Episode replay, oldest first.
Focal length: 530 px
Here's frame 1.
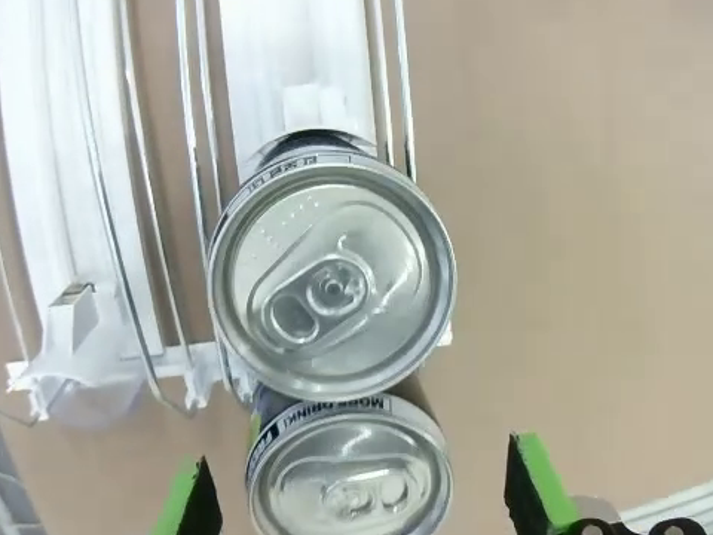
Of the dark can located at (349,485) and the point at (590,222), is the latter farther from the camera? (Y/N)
Y
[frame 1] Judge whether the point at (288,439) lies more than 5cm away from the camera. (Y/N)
Y
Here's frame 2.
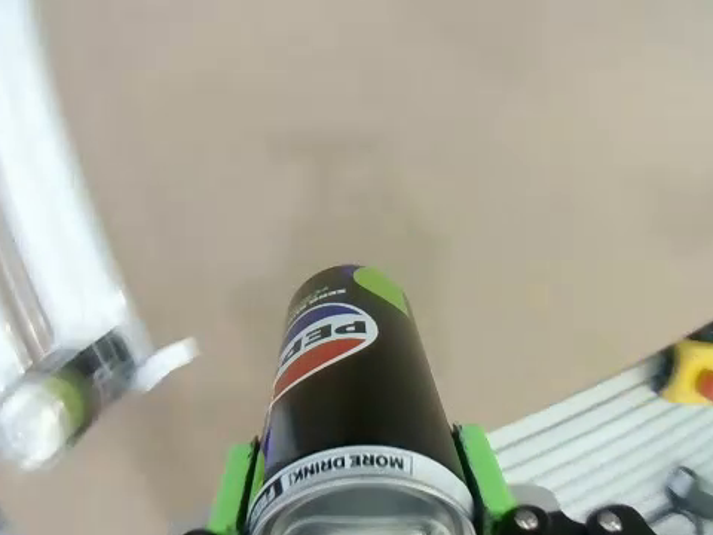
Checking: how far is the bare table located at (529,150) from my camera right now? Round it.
approx. 41cm
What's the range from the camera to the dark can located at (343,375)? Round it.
approx. 14cm
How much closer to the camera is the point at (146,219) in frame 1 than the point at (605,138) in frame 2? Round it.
17cm
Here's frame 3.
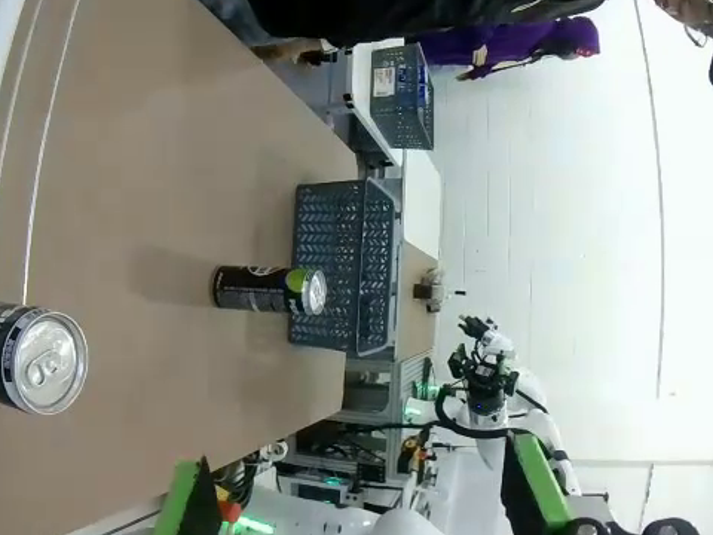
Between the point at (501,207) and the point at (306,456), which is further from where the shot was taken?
the point at (501,207)
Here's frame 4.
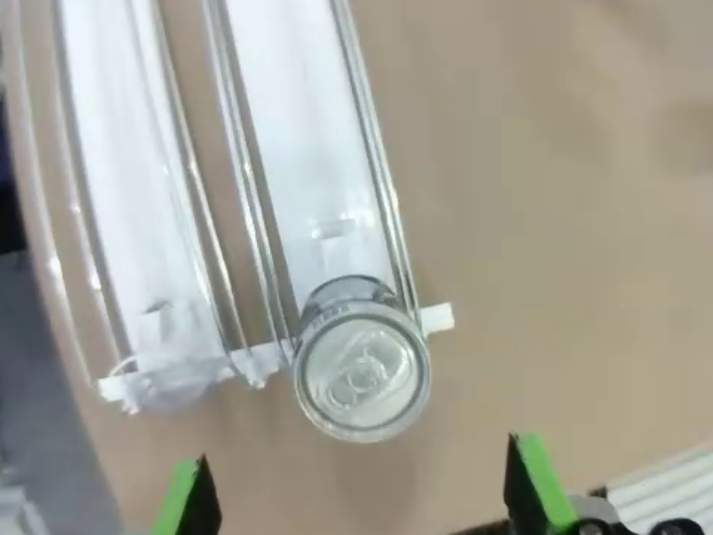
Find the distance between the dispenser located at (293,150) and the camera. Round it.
approx. 33cm
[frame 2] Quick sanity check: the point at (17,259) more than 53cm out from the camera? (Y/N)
N
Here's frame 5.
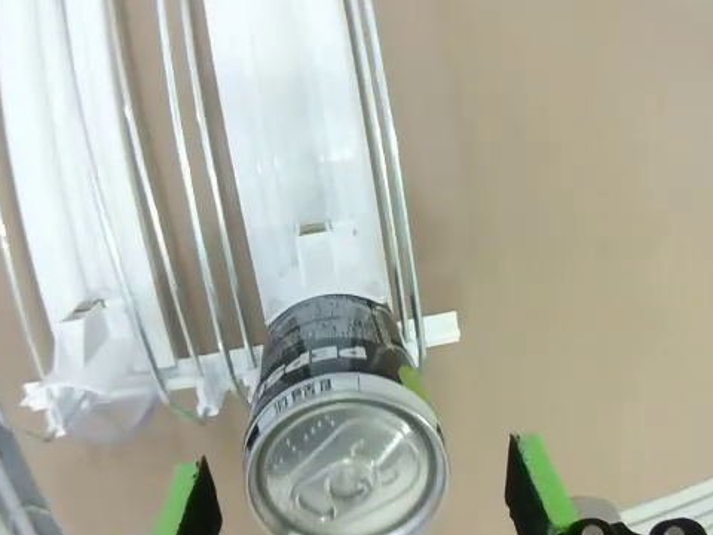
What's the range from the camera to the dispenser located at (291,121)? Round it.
approx. 25cm
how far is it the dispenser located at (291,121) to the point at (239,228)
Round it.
approx. 6cm
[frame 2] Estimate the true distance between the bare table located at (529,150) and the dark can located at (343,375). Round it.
approx. 33cm
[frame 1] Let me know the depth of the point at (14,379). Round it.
approx. 26cm
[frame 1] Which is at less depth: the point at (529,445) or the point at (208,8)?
the point at (529,445)
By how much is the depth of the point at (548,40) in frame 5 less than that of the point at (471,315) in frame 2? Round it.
17cm
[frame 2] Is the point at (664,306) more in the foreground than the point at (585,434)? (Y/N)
Y
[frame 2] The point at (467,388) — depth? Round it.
approx. 44cm
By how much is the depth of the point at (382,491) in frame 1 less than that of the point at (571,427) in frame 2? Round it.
47cm
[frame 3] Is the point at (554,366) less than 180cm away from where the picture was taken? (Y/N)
N
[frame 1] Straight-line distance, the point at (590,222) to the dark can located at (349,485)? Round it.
approx. 21cm
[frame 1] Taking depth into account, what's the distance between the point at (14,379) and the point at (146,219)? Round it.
approx. 13cm
